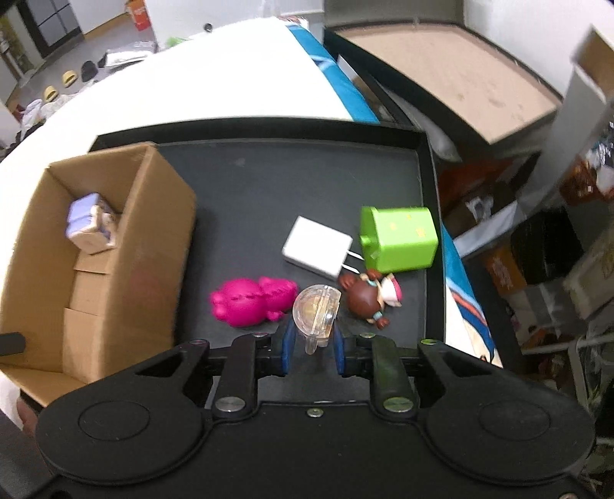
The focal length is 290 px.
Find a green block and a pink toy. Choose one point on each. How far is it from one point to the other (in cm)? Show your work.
Green block: at (399, 238), depth ≈ 20.8 cm
Pink toy: at (251, 299), depth ≈ 20.7 cm
Offset across the image ≈ 11.9 cm
Depth offset = 20.8 - 20.7 = 0.1 cm
Distance = sqrt(offset across the image^2 + depth offset^2) = sqrt(11.9^2 + 0.1^2) = 11.9 cm
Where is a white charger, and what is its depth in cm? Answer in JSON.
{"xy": [317, 246], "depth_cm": 23.8}
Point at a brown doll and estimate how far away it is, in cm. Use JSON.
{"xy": [370, 298], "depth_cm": 21.5}
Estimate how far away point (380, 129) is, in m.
0.276
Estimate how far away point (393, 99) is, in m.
0.371
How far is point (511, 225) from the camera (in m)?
0.489
